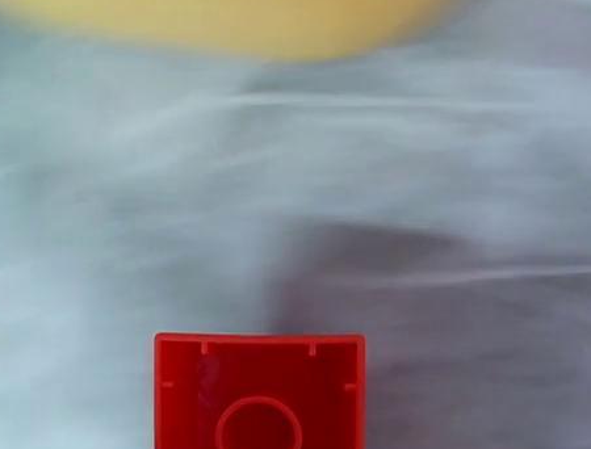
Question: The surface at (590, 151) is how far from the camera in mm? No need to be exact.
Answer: 105 mm

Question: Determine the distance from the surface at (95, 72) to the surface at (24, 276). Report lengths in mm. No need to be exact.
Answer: 58 mm

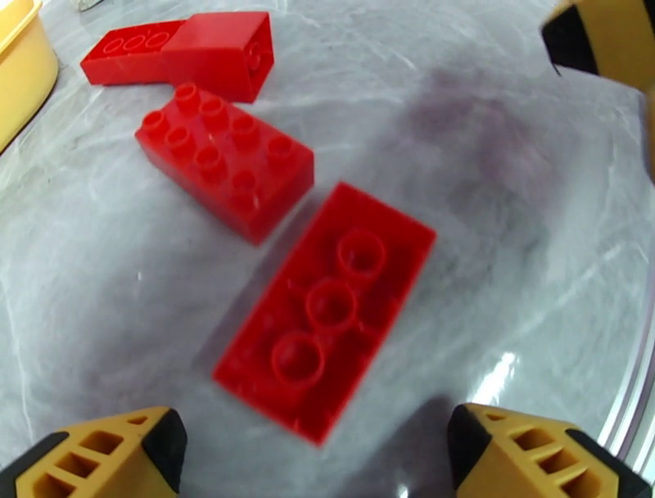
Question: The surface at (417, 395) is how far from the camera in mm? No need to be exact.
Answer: 97 mm

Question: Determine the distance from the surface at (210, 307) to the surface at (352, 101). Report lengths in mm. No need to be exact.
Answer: 101 mm

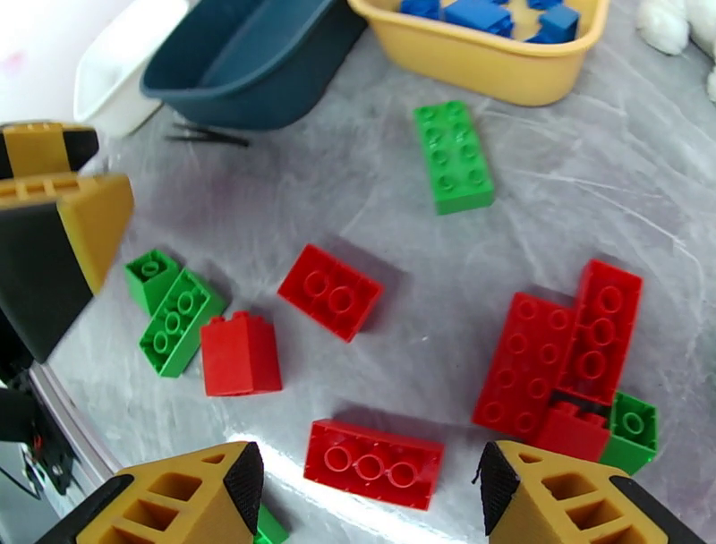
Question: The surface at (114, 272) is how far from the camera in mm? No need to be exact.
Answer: 266 mm

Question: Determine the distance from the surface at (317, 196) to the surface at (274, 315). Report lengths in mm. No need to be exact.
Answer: 77 mm

